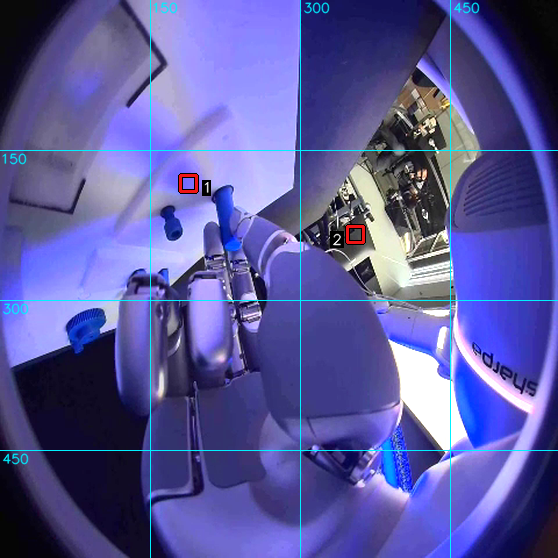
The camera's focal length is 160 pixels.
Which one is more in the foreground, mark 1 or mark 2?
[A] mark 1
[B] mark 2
A
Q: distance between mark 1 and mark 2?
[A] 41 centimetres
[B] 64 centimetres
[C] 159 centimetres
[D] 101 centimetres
C
